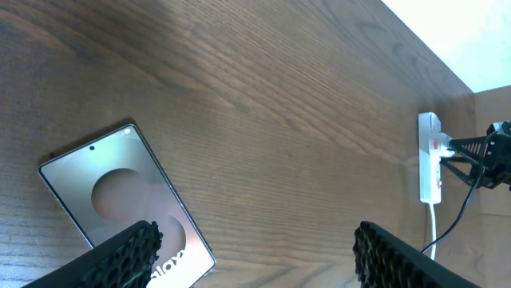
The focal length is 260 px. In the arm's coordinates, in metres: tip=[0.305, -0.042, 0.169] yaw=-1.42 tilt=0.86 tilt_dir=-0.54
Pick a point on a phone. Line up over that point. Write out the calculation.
Phone: pixel (107, 180)
Where the gripper would land: (139, 206)
Gap right in the picture ~ -0.028 m
Gap up in the picture ~ 0.022 m
Picture right, in the arm's axes = (cos(yaw), sin(yaw)) = (cos(-1.42), sin(-1.42)) = (0.150, -0.989)
Picture up, in the arm's axes = (-sin(yaw), cos(yaw)) = (0.989, 0.150)
Move = gap right * picture right + gap up * picture up = -0.028 * (0.150, -0.989) + 0.022 * (0.989, 0.150) = (0.018, 0.031) m
Target = tip + move = (0.305, -0.042) + (0.018, 0.031) = (0.323, -0.011) m
Length of the move = sqrt(0.018**2 + 0.031**2) = 0.036 m
Already lined up (within 0.02 m)? 0.036 >= 0.02, so no
